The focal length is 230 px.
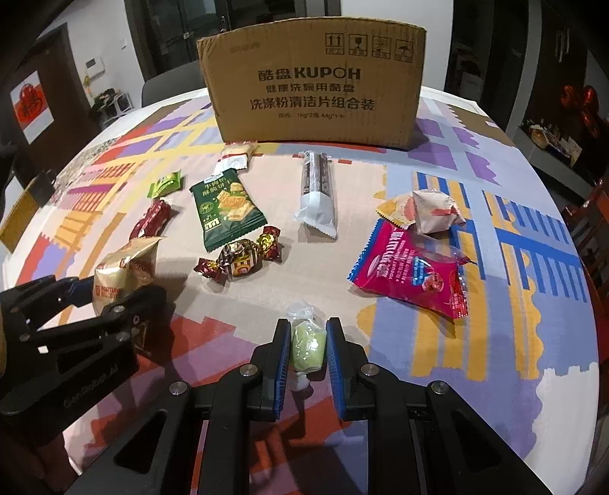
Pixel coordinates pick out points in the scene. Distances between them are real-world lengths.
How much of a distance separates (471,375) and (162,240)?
26.6 cm

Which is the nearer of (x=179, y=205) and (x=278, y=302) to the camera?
(x=278, y=302)

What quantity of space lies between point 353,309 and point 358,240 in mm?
54

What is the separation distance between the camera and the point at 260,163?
0.236m

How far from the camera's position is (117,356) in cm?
6.4

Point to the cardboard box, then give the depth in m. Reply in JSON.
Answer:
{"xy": [316, 99], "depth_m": 0.202}

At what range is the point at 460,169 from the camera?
0.716ft

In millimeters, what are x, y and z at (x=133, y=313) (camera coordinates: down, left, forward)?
(28, 97, 101)

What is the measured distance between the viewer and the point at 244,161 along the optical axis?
22.8cm

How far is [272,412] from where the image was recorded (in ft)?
0.197

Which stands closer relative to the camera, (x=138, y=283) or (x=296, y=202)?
(x=138, y=283)

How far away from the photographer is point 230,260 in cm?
14.8

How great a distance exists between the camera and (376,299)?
0.143 metres

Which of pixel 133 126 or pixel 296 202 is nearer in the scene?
pixel 296 202

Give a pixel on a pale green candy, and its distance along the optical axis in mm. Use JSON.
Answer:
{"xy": [307, 345], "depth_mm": 113}

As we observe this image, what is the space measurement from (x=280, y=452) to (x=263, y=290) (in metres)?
0.104

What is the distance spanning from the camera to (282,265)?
162mm

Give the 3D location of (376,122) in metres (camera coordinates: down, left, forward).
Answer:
(-0.150, -0.074, 0.213)

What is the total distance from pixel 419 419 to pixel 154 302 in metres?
0.153
